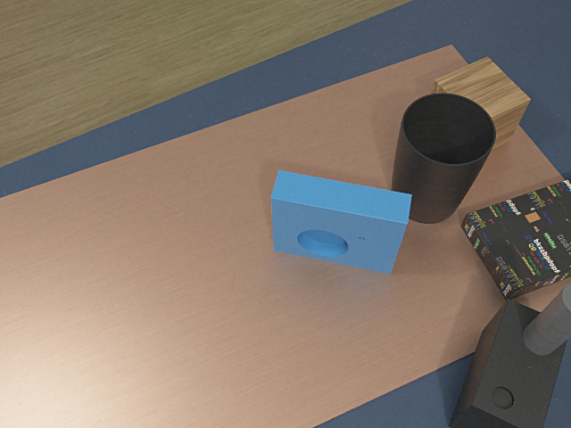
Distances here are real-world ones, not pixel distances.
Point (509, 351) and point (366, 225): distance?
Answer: 12.0 centimeters
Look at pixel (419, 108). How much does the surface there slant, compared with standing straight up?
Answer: 1 degree
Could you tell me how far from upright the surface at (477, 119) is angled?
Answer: 1 degree
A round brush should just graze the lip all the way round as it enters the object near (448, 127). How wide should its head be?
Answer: 6.3 centimeters
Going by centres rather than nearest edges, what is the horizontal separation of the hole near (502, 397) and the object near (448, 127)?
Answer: 18.2 centimeters
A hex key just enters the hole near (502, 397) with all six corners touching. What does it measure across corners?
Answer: 1.3 centimeters
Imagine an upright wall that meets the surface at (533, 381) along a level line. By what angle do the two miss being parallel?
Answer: 90 degrees
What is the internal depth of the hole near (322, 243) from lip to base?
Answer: 1.1 centimeters
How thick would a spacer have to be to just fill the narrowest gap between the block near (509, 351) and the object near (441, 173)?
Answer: 8.9 centimeters
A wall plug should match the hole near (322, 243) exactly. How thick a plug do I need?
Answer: 3.9 centimeters
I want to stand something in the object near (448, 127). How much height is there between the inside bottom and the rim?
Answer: 8.4 centimeters
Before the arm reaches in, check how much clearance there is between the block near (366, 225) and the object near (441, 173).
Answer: 2.5 centimeters
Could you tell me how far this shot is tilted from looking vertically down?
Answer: 31 degrees
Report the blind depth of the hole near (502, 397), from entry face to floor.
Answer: 0.3 centimeters
